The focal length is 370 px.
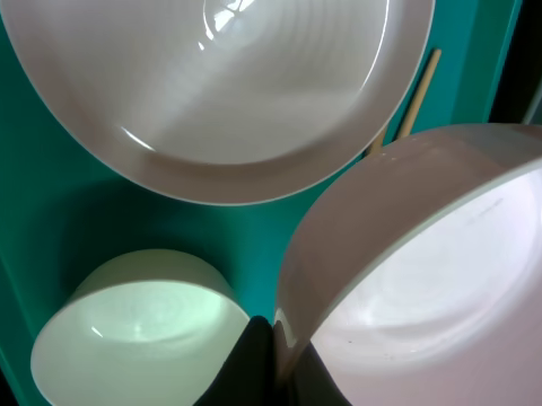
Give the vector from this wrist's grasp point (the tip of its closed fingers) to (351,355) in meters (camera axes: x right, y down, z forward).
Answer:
(0.029, 0.021, 0.035)

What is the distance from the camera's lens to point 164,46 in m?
0.173

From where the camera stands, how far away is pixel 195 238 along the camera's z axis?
22.8 centimetres

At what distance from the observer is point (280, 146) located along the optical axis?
20.6cm

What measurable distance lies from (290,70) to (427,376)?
0.497 feet

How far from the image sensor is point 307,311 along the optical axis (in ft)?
0.231

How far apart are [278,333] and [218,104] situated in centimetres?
13.9

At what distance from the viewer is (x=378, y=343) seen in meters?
0.132

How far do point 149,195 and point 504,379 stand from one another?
183mm

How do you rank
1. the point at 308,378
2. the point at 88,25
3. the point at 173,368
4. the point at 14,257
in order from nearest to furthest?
the point at 308,378 → the point at 88,25 → the point at 14,257 → the point at 173,368

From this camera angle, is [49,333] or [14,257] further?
[14,257]

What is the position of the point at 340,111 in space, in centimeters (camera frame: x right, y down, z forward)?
(3.8, -5.1, 20.3)

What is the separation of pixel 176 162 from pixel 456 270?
0.461ft

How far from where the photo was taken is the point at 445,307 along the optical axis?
0.428 ft

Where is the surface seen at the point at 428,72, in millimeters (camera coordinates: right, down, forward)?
(90, -74, 207)

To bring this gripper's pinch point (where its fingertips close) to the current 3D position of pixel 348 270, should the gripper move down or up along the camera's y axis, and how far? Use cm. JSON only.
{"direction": "up", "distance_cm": 2.2}

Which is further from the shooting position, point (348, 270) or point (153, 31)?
point (153, 31)

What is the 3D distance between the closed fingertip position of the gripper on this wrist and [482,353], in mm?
85

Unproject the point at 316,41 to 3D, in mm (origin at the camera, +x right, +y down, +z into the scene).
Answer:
(23, -83, 187)

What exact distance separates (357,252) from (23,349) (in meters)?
0.253

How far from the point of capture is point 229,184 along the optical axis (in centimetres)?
19.9

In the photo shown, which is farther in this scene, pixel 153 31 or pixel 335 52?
pixel 335 52

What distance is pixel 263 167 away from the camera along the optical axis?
20.5 cm

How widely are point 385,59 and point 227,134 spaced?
0.303 feet

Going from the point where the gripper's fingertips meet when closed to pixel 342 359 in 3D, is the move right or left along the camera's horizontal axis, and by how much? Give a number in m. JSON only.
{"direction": "right", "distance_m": 0.025}

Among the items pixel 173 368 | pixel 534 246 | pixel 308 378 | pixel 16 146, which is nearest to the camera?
pixel 308 378

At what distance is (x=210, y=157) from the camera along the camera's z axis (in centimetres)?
20.0
